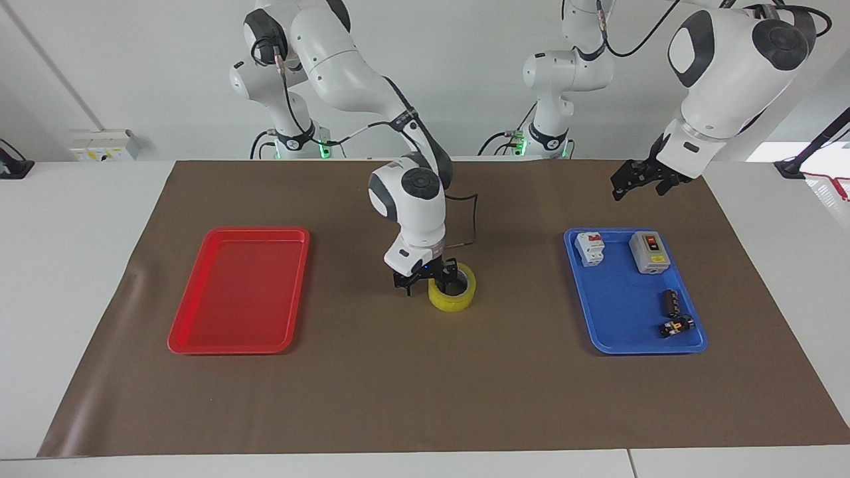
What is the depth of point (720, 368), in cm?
89.0
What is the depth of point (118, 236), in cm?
106.0
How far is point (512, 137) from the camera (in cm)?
144.4
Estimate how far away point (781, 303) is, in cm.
99.3
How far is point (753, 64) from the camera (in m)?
0.493
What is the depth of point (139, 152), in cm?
192.2
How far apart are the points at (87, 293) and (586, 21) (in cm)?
136.1
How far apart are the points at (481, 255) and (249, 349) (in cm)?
58.3
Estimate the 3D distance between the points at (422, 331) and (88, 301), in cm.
78.1
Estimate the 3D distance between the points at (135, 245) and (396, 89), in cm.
79.4
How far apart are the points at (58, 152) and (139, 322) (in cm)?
156.9
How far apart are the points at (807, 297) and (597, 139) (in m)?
1.213
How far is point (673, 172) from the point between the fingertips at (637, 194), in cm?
12.9
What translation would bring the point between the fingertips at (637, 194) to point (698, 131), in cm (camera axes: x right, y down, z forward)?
-1.9, -6.8, -20.6
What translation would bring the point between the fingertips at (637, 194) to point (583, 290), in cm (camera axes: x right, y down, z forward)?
-3.6, 20.8, 17.6
